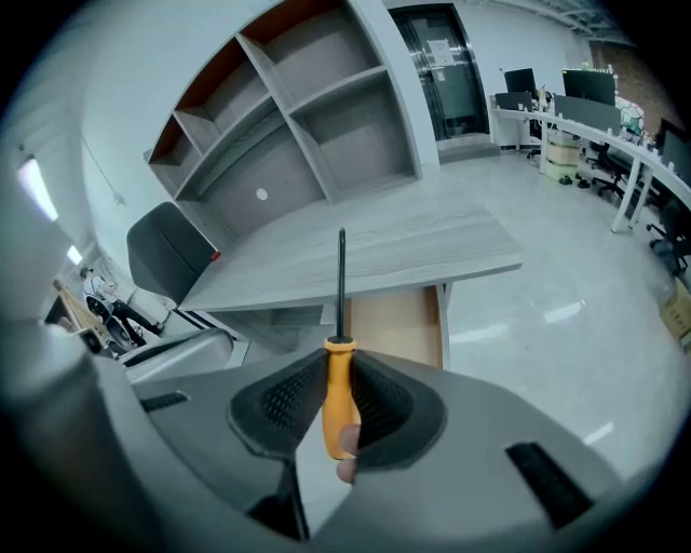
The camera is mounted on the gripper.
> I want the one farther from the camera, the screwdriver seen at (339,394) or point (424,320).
Point (424,320).
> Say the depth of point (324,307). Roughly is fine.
788 millimetres, roughly.
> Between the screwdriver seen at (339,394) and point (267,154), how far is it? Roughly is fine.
That's roughly 677 millimetres.
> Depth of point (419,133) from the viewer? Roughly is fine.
Estimated at 370 millimetres.
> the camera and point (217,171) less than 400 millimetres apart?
no
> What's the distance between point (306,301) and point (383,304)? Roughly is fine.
Roughly 166 millimetres in a straight line.
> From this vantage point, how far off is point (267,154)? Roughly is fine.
I'd estimate 468 millimetres.
